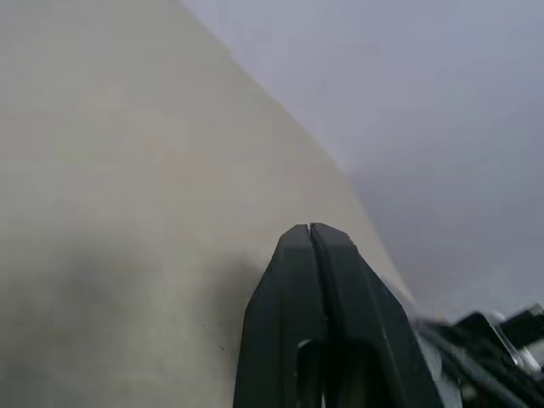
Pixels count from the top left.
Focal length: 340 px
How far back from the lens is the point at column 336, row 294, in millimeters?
About 64 mm from the camera.
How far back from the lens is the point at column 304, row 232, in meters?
Around 0.085 m.
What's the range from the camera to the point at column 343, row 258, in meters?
0.071 m.
